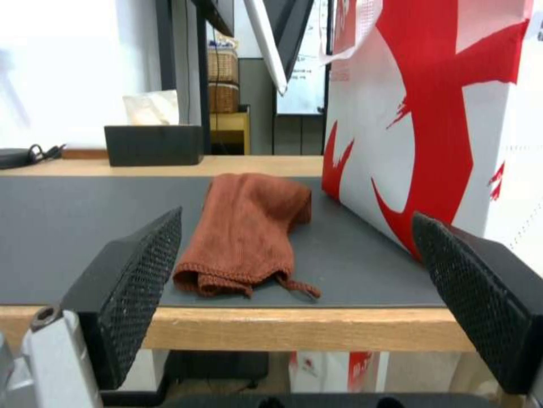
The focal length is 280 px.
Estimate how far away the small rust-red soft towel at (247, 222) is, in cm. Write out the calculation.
Real span: about 11.8 cm
Edge pixels: (246, 296), (248, 173)
Span in the image = sqrt((248 - 246)^2 + (296 - 173)^2) = 123 px
Depth = focal length * real span / span in the image = 280 * 11.8 / 123 = 26.9 cm
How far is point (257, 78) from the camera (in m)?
2.730
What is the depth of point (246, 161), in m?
0.765
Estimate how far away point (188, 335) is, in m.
0.216
